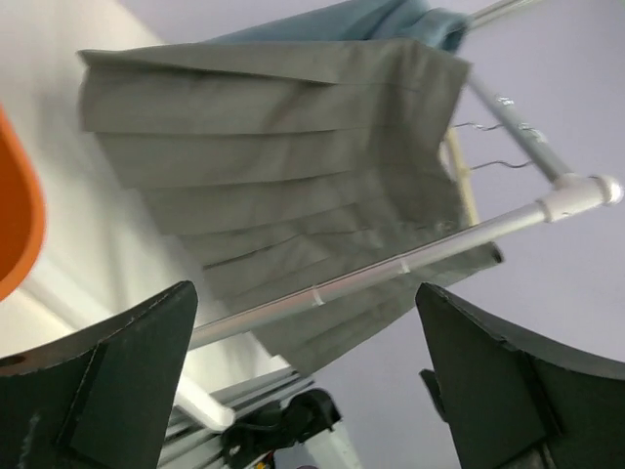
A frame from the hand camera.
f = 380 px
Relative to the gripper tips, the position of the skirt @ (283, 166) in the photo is higher.
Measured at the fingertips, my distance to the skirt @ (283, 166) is 28.4 cm.
